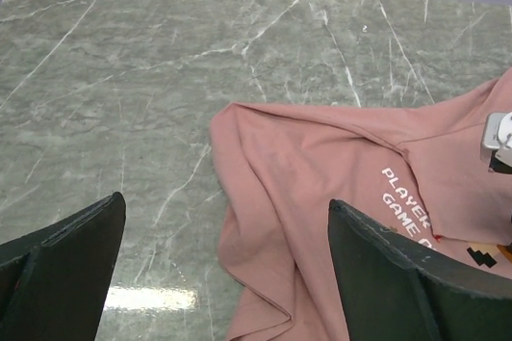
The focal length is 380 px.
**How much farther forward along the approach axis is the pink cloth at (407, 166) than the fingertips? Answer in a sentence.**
The forward distance from the fingertips along the gripper's pointing direction to the pink cloth at (407, 166) is 202 millimeters.

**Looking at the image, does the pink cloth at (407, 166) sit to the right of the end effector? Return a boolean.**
true

